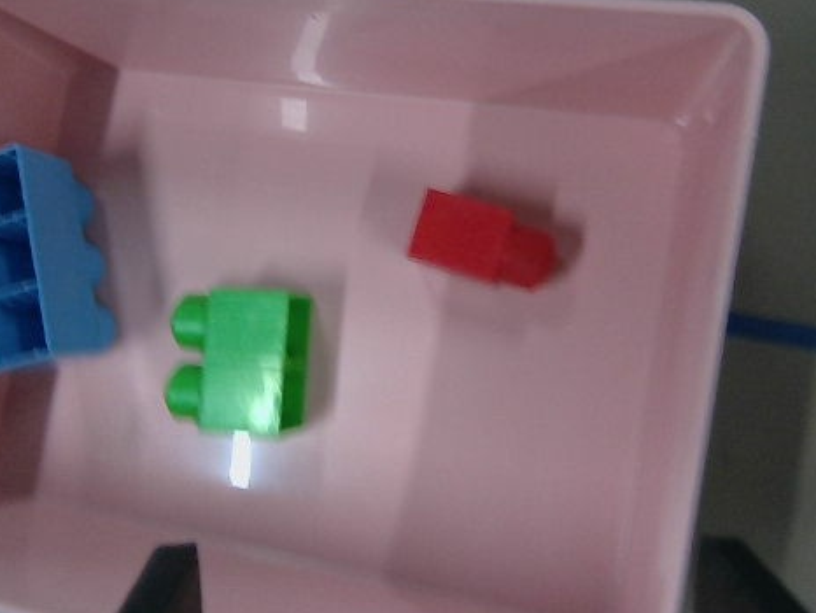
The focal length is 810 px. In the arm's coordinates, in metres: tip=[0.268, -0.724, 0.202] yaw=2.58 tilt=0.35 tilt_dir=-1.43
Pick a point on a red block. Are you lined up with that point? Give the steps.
Red block: pixel (471, 239)
Where the gripper would land: (519, 465)
Error right in the image ≈ -0.012 m
Error up in the image ≈ 0.094 m
Image right, in the arm's axes = (cos(yaw), sin(yaw)) = (cos(2.58), sin(2.58)) = (-0.846, 0.533)
Image up, in the arm's axes = (-sin(yaw), cos(yaw)) = (-0.533, -0.846)
Move = error right · image right + error up · image up = -0.012 · (-0.846, 0.533) + 0.094 · (-0.533, -0.846) = (-0.040, -0.086) m
Target = tip + move = (0.268, -0.724) + (-0.040, -0.086) = (0.228, -0.810) m
Length of the move = √((-0.040)² + (-0.086)²) = 0.095 m
Lined up (within 0.02 m)? 0.095 ≥ 0.02, so no
